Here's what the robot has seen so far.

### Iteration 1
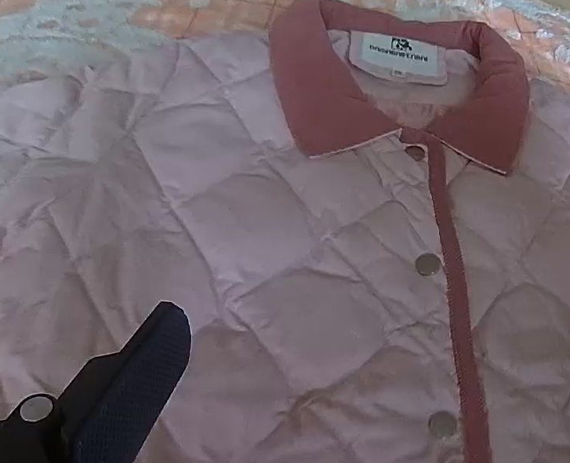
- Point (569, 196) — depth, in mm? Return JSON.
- {"estimate_mm": 313}
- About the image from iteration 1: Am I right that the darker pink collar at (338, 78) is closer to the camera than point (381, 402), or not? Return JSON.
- {"estimate": false}
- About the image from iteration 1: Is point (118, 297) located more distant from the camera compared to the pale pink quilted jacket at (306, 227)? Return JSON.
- {"estimate": false}

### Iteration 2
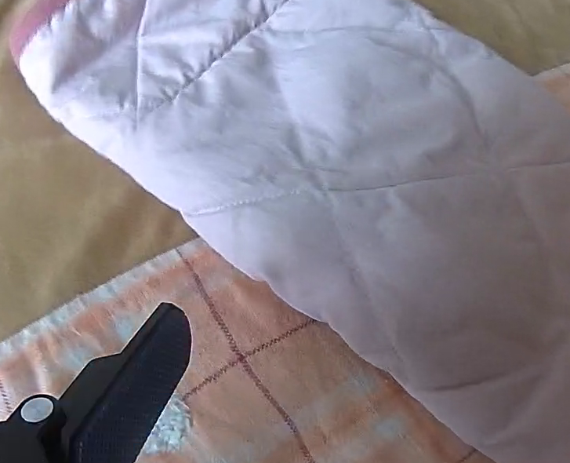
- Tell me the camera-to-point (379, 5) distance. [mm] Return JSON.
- {"estimate_mm": 198}

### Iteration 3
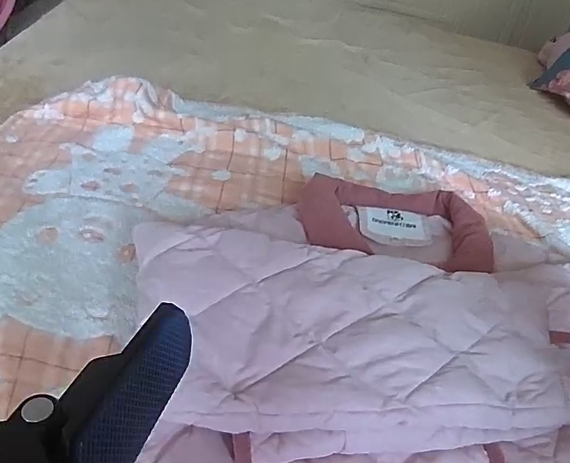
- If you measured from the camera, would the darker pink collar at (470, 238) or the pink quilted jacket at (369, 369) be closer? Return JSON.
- {"estimate": "pink quilted jacket"}
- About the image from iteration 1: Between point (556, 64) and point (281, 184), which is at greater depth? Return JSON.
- {"estimate": "point (556, 64)"}
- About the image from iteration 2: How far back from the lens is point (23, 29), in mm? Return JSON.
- {"estimate_mm": 165}
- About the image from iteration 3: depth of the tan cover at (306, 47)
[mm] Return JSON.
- {"estimate_mm": 1092}
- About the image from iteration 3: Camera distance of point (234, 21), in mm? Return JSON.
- {"estimate_mm": 1152}
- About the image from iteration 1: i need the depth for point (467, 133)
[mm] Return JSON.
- {"estimate_mm": 340}
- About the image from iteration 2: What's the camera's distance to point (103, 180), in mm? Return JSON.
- {"estimate_mm": 176}
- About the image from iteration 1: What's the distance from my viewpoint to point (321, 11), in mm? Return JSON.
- {"estimate_mm": 405}
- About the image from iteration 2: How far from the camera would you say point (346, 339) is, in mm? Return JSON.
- {"estimate_mm": 150}
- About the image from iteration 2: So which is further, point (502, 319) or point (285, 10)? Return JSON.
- {"estimate": "point (285, 10)"}
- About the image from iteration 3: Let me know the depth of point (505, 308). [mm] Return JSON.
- {"estimate_mm": 391}
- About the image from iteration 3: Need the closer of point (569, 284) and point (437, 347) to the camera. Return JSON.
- {"estimate": "point (437, 347)"}
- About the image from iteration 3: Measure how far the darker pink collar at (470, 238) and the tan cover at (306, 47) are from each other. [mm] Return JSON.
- {"estimate_mm": 737}
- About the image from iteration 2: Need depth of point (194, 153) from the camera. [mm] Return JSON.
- {"estimate_mm": 154}
